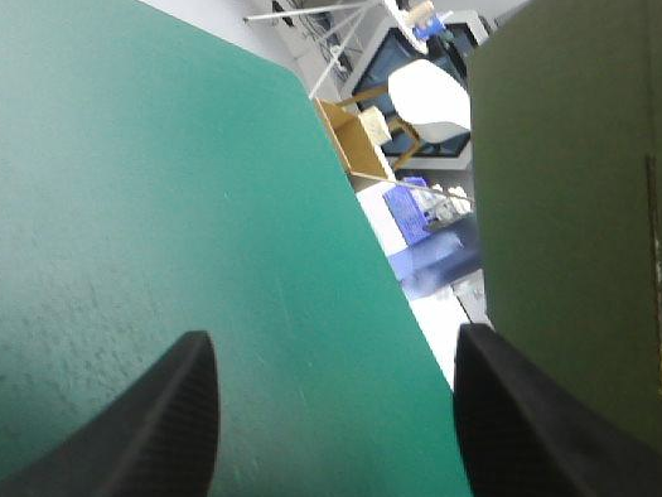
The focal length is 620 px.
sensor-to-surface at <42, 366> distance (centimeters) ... 32.1
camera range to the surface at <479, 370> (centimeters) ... 10.2
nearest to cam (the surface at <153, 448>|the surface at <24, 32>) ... surface at <153, 448>
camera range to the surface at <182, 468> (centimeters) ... 9.8
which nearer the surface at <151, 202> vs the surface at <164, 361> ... surface at <164, 361>
